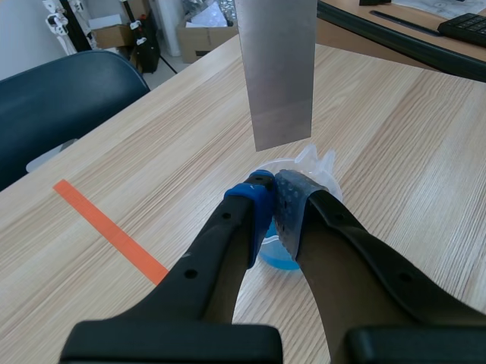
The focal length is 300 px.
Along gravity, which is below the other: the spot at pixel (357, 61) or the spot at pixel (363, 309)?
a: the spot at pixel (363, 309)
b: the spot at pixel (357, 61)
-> b: the spot at pixel (357, 61)
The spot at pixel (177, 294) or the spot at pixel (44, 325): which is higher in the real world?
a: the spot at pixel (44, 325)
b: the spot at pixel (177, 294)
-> b: the spot at pixel (177, 294)
